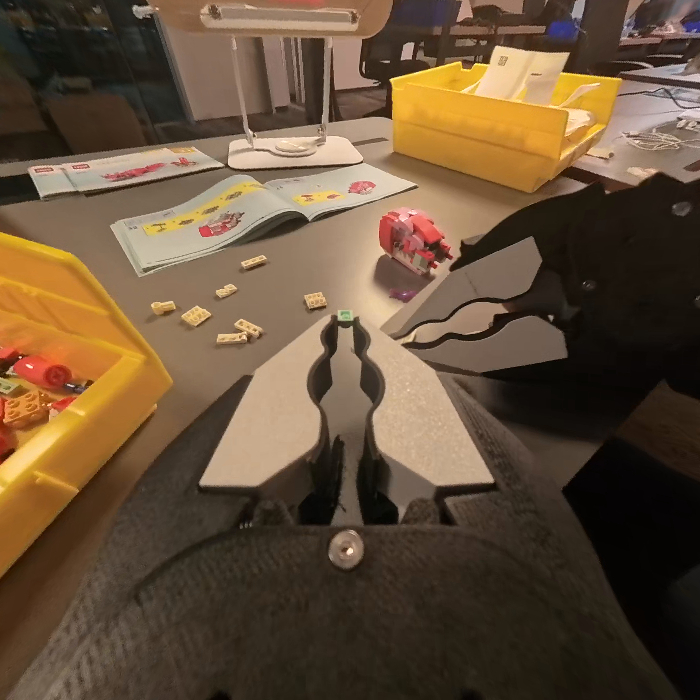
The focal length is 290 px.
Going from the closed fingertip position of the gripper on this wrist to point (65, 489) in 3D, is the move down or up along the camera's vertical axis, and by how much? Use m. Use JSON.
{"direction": "down", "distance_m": 0.074}

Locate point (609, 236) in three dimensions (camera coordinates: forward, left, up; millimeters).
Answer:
(132, -117, 51)

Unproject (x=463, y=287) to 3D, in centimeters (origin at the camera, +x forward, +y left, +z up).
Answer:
(15.5, -6.0, 3.3)

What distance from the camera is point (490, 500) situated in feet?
0.203

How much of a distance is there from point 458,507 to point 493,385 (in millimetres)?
168

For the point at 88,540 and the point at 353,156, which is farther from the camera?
the point at 353,156

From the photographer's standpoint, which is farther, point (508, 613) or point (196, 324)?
point (196, 324)

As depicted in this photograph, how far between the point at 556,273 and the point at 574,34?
3.183 metres

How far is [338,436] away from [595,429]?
0.165 meters

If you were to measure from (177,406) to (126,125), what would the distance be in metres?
2.910

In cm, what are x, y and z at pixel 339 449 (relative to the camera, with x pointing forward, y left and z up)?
(17.5, 0.6, -5.9)

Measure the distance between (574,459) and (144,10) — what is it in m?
0.627

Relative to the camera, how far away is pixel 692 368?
190 millimetres

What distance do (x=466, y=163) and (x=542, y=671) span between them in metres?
0.575

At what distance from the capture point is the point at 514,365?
154 millimetres

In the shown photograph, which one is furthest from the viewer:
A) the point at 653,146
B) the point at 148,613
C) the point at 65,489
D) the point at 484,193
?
the point at 653,146

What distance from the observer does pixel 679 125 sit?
0.672 meters

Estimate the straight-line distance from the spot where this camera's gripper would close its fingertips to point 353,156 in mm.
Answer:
487

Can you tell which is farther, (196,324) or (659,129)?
(659,129)

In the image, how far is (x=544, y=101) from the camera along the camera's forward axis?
1.457 ft

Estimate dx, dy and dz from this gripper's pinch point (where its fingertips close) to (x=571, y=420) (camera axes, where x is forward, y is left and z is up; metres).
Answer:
(0.040, -0.144, -0.061)

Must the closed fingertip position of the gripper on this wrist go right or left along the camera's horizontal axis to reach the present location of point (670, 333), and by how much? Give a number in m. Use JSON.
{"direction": "right", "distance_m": 0.142}

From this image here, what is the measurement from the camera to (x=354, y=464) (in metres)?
0.169

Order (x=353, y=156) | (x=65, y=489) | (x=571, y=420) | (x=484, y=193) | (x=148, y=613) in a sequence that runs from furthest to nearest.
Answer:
(x=353, y=156)
(x=484, y=193)
(x=571, y=420)
(x=65, y=489)
(x=148, y=613)

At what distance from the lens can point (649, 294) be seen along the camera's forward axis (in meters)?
0.130

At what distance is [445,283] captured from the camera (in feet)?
0.517

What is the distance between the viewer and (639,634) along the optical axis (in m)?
0.187
